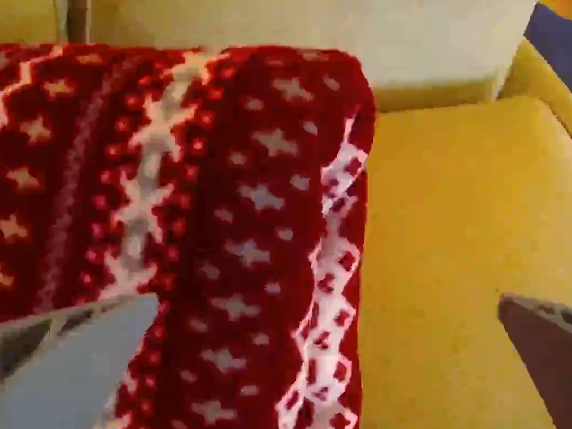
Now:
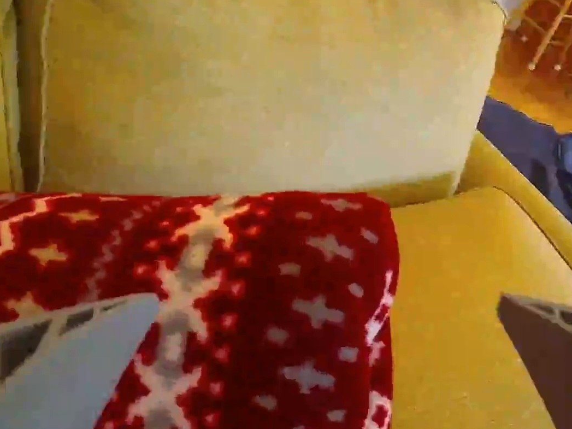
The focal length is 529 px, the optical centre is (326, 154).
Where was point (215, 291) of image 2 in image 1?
[189, 120]
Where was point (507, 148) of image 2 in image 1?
[558, 62]
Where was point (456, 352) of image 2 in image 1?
[466, 244]
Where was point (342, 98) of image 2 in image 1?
out of view
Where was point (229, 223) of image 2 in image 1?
[209, 66]
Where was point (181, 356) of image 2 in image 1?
[155, 169]
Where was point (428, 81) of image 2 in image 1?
out of view
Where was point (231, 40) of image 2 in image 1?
out of view
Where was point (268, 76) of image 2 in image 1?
out of view
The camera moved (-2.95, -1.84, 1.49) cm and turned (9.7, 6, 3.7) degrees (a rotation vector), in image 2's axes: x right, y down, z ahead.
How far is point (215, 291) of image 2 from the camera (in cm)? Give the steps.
Same point in image 1: (189, 120)
Lens distortion: small
Corrected for the turn = (189, 120) rotated by (-9.7, -6, -3.7) degrees = (128, 221)
Shift in x = 128 - 215 = -87 px
Pixels from centre = 128 - 326 = -198 px
Depth = (focal length * move right - pixels from centre * move ahead) / shift = (529 * (-2.95) - (-198) * 1.49) / (-87) = (-1560.55 - (-295.02)) / (-87) = -1265.53 / (-87) = 14.5 cm
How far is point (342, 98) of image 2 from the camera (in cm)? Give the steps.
Same point in image 1: out of view, so can't triangulate
Depth ~ 58.9 cm
